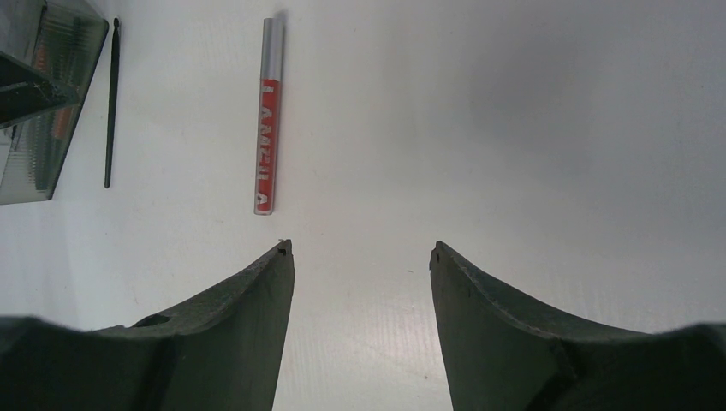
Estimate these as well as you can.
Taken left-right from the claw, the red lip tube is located 6 centimeters left.
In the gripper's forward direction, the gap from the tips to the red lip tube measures 15 centimeters.
